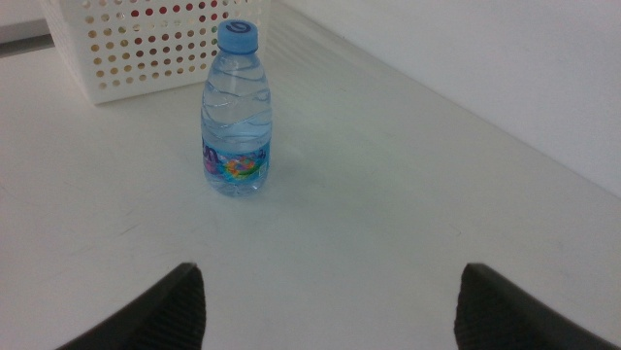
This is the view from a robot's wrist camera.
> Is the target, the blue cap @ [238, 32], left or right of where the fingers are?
I'm going with left.
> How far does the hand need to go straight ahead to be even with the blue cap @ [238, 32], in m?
About 0.254 meters.
